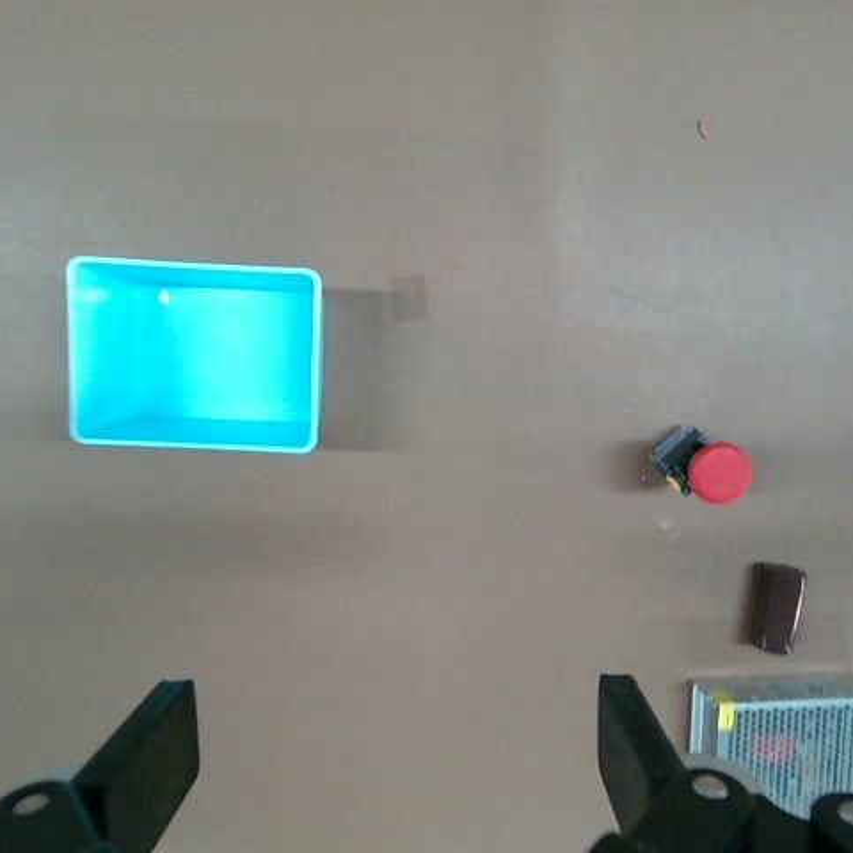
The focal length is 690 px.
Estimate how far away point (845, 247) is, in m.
0.48
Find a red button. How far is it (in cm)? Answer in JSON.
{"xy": [720, 466], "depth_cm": 41.9}
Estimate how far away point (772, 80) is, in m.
0.46
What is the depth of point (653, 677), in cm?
51.6
